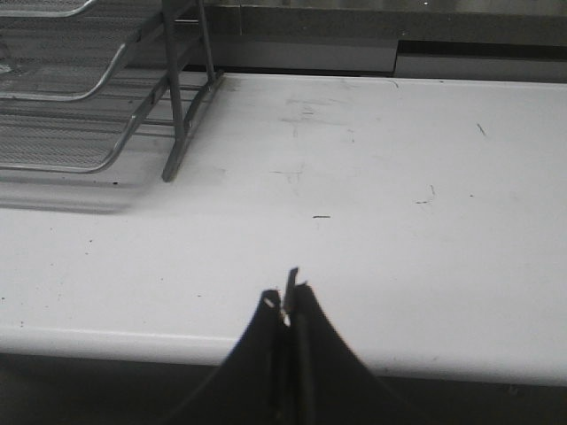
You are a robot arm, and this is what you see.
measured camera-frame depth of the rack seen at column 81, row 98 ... 33.5 centimeters
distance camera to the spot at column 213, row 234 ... 36.4 centimeters
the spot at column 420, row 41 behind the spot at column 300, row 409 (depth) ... 54.4 centimeters
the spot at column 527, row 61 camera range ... 63.3 centimeters
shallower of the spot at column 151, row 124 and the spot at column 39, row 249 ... The spot at column 39, row 249
